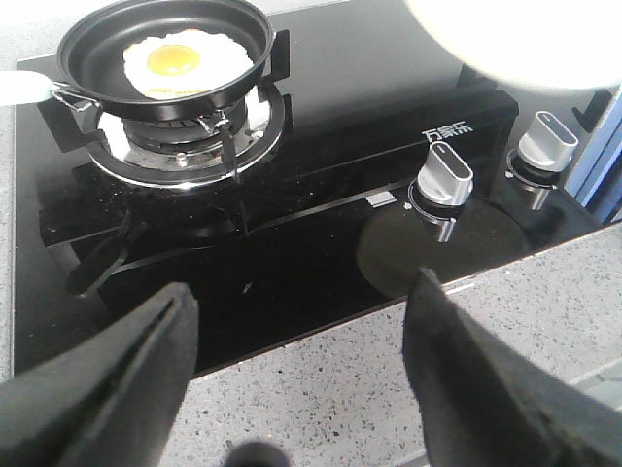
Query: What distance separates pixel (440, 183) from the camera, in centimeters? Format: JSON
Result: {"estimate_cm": 35.7}
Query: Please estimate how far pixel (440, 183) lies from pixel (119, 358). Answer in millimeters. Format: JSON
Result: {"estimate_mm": 310}
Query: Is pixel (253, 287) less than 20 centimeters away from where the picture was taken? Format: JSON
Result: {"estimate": false}
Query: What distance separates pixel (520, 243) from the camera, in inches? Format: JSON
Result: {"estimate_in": 13.7}
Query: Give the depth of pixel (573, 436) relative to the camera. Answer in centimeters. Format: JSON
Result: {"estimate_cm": 6.1}
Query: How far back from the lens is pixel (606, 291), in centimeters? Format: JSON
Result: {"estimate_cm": 32.4}
